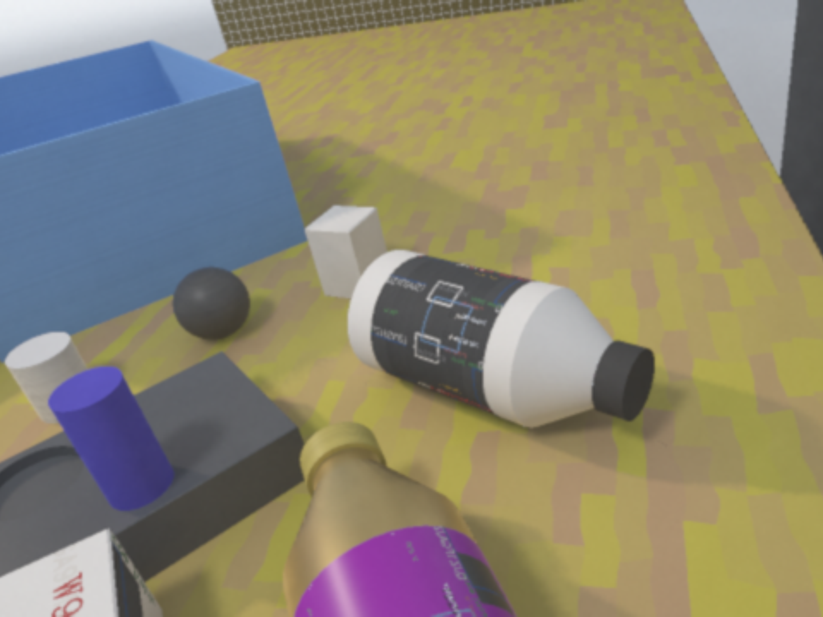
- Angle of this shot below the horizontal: 31 deg
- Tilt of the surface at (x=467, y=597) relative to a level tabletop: 35 deg
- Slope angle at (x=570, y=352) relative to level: 47 deg
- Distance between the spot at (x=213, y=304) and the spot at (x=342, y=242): 8 centimeters
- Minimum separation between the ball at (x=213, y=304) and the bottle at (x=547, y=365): 10 centimeters
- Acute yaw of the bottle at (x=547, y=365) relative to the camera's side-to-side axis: 41 deg
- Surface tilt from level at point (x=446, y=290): 18 deg
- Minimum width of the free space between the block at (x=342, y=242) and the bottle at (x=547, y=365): 6 centimeters
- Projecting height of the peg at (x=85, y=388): 5 centimeters
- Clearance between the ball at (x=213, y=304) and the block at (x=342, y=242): 4 centimeters
